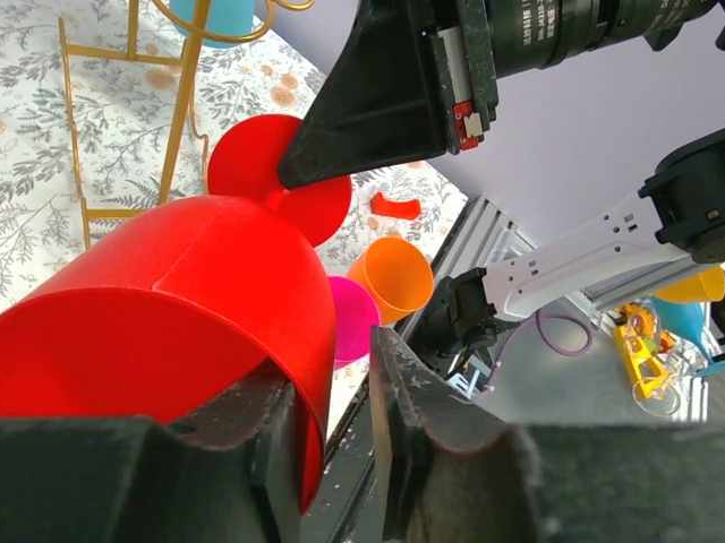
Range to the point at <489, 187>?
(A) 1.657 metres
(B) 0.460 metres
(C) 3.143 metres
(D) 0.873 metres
(D) 0.873 metres

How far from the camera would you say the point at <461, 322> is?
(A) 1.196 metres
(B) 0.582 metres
(B) 0.582 metres

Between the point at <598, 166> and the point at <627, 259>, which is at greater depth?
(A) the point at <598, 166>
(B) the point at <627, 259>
(A) the point at <598, 166>

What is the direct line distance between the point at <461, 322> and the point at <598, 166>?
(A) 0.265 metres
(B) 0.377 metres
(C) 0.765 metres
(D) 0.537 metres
(B) 0.377 metres

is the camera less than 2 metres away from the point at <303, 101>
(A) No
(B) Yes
(B) Yes

